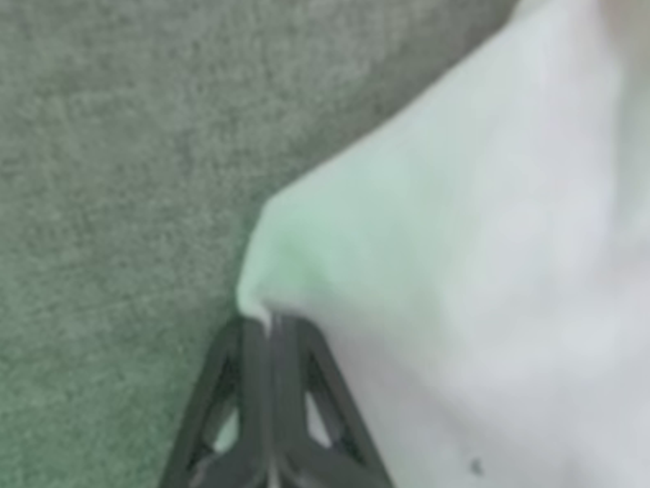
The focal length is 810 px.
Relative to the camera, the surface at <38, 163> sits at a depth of 8.8 centimetres.
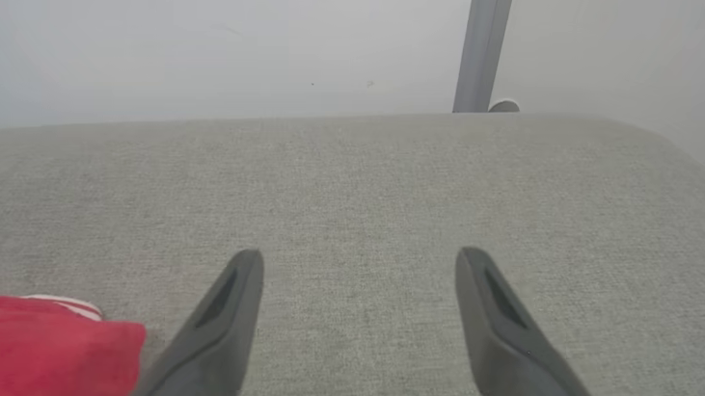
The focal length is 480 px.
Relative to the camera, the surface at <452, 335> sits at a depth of 21.4 centimetres.
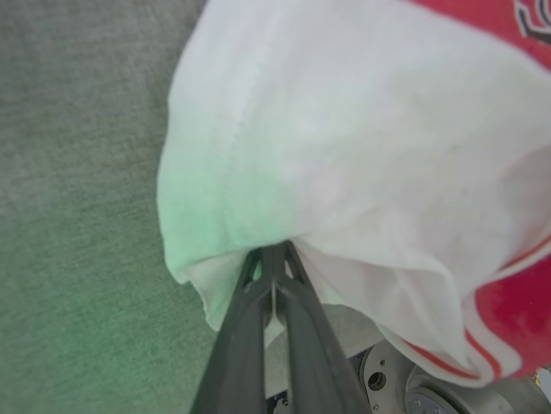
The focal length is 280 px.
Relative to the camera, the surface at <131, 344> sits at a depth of 10.0 centimetres.
